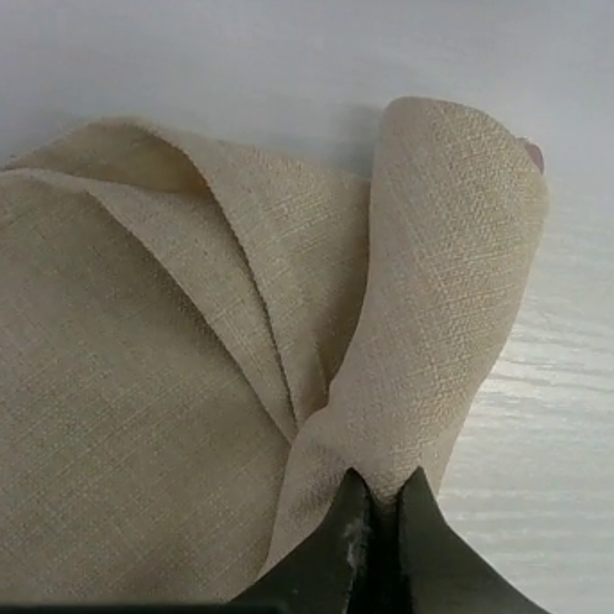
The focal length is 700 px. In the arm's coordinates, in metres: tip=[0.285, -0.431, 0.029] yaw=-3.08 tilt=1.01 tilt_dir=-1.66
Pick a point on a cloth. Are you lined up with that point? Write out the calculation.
Cloth: at (104, 376)
Where the gripper would land if lowered straight down: (363, 483)
Gap right in the picture ≈ -0.060 m
Gap up in the picture ≈ 0.024 m
Picture right, in the arm's axes = (cos(yaw), sin(yaw)) = (cos(-3.08), sin(-3.08)) = (-0.998, -0.062)
Picture up, in the arm's axes = (-sin(yaw), cos(yaw)) = (0.062, -0.998)
Move = gap right × picture right + gap up × picture up = -0.060 × (-0.998, -0.062) + 0.024 × (0.062, -0.998) = (0.061, -0.020) m
Target = tip + move = (0.285, -0.431) + (0.061, -0.020) = (0.346, -0.451) m
Distance to move = √(0.061² + (-0.020)²) = 0.064 m
Lined up (within 0.02 m)? 0.064 ≥ 0.02, so no
